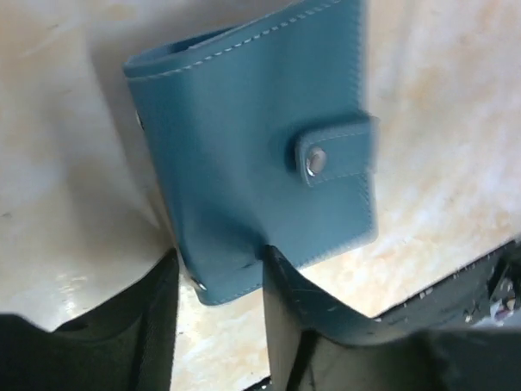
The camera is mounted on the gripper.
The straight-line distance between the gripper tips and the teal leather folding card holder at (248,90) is 7 centimeters.
